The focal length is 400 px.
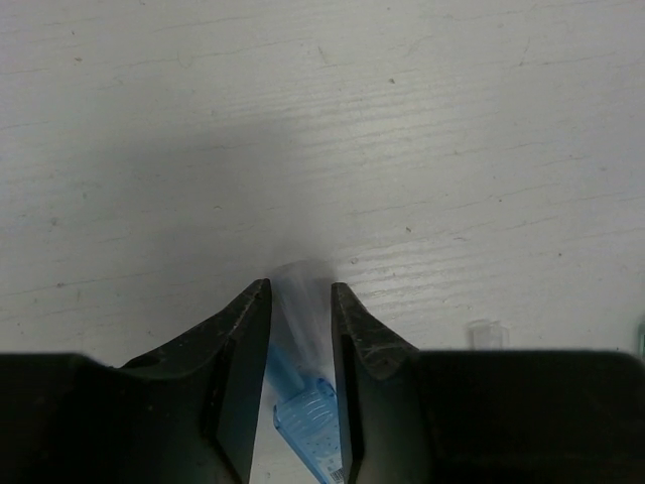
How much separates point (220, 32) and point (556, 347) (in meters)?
0.19

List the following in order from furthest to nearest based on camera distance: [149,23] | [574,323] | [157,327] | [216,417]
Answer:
[574,323] > [157,327] > [149,23] > [216,417]

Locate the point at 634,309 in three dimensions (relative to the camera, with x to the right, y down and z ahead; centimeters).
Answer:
(14.1, 2.8, 17.3)

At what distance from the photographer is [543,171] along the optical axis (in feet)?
0.51

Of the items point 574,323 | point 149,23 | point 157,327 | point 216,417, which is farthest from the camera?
point 574,323

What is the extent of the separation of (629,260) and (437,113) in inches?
4.23

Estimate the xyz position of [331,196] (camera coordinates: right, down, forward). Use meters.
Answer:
(0.006, -0.018, 0.148)

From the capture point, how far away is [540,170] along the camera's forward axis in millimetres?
155

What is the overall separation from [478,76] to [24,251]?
6.93 inches

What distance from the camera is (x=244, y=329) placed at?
0.10 metres

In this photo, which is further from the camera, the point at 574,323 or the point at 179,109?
the point at 574,323

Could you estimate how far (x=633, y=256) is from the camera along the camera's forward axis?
0.17m

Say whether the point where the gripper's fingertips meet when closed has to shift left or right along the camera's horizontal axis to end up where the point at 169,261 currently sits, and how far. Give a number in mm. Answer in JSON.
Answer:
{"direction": "left", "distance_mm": 48}

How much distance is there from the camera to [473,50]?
0.469 ft

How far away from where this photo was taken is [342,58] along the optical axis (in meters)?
0.14

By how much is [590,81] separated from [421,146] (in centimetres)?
7.1

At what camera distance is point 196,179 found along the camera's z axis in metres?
0.14

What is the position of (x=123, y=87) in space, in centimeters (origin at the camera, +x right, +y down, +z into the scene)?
(-6.5, -5.3, 13.2)

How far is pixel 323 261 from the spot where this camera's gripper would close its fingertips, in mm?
14

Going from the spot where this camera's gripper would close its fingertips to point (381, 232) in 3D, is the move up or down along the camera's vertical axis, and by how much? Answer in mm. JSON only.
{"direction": "up", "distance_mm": 22}

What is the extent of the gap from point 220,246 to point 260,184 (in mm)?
28

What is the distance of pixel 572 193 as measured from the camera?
15.9 cm

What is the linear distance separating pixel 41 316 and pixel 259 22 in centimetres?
13.1

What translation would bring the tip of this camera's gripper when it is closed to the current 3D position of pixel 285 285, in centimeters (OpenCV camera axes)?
(-0.6, -0.1, 0.3)

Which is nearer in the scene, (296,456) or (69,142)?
(69,142)

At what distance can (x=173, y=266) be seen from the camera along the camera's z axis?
0.15 metres
